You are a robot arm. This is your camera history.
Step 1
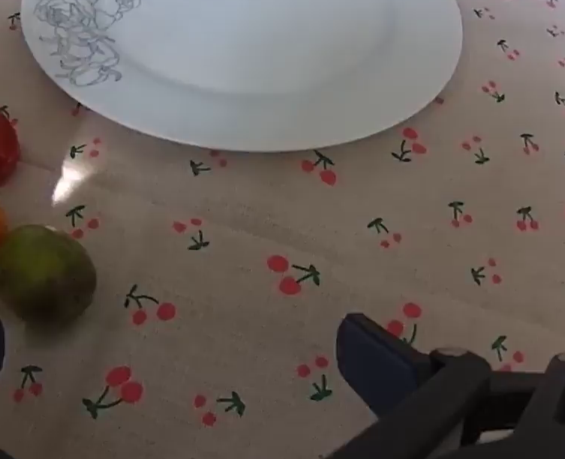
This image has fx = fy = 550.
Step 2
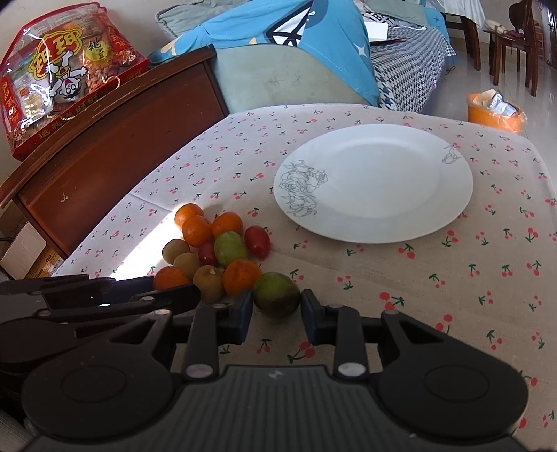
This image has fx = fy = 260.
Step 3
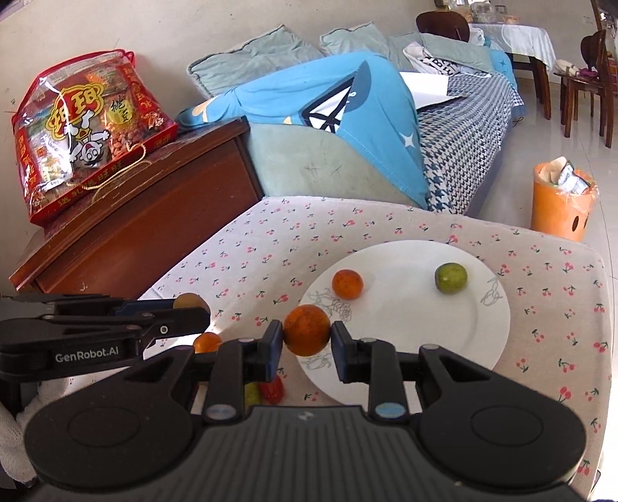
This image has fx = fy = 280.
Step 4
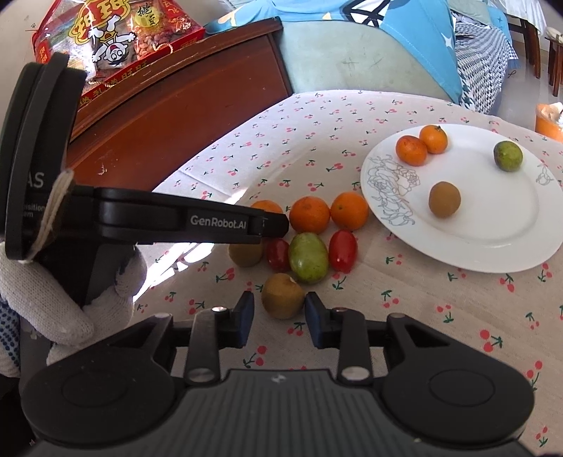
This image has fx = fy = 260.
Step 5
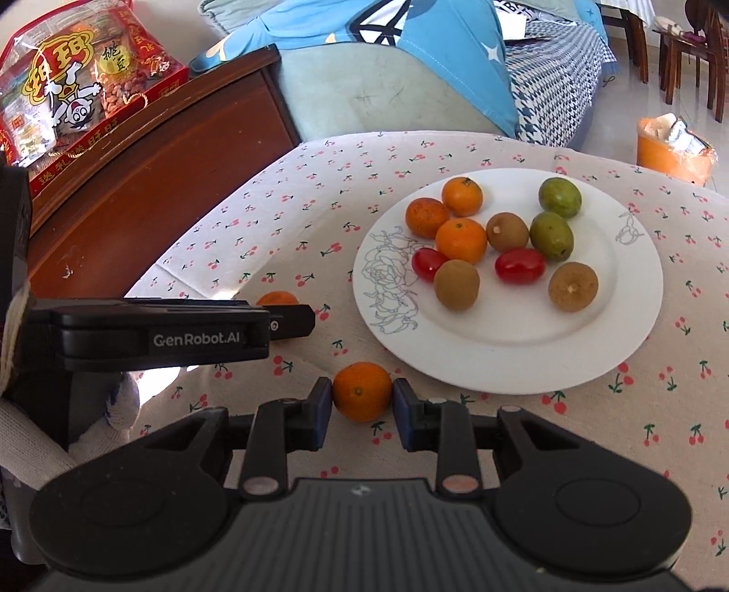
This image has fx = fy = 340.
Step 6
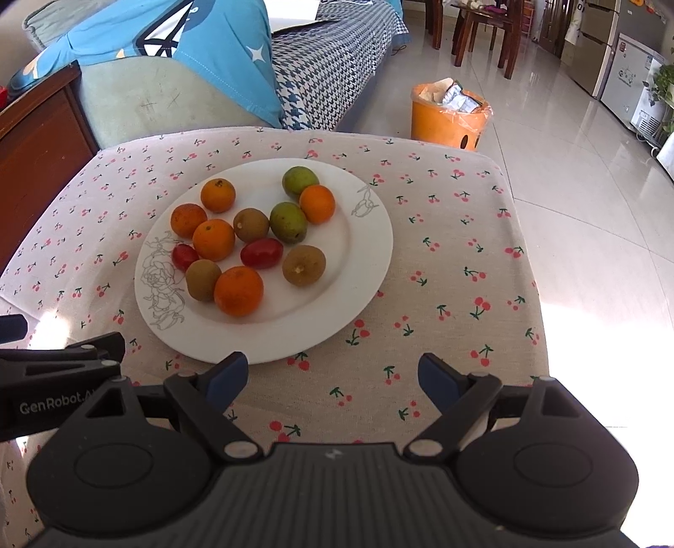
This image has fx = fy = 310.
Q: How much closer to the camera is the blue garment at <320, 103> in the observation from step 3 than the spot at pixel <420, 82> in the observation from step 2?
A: 272 millimeters
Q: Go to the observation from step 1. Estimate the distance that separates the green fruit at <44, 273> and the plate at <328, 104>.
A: 122 millimeters
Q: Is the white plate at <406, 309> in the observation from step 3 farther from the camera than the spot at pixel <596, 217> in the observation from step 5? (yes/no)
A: yes
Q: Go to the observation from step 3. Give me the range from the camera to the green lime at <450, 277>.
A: 242 millimeters
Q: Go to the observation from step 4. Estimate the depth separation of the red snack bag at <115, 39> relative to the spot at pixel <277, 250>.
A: 154 millimeters
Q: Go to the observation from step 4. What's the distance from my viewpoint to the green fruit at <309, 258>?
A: 170 millimeters
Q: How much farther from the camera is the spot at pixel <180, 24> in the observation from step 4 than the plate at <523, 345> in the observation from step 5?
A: 249 millimeters
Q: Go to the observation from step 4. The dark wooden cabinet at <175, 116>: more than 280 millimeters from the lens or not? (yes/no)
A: yes
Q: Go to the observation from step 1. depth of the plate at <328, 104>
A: 211 millimeters
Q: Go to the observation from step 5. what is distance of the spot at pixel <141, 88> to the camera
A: 400 millimeters
